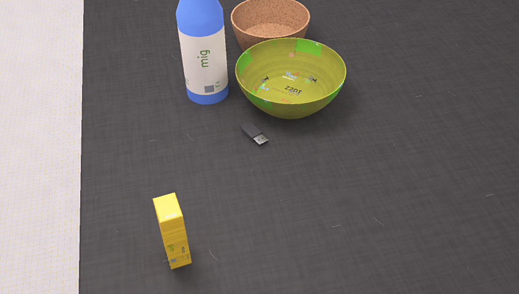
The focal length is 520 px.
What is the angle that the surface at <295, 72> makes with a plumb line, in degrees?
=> 42
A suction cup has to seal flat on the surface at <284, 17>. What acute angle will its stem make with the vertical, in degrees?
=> 74
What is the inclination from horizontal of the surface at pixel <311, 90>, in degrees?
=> 0
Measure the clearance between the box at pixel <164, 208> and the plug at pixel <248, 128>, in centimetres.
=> 14.2
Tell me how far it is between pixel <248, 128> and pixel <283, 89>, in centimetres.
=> 8.6
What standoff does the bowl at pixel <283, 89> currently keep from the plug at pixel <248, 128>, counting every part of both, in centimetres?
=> 1.9
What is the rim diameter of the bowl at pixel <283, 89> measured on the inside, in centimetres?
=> 12.7
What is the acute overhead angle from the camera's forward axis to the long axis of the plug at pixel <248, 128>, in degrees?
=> 36
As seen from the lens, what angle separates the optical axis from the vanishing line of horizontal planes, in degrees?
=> 45
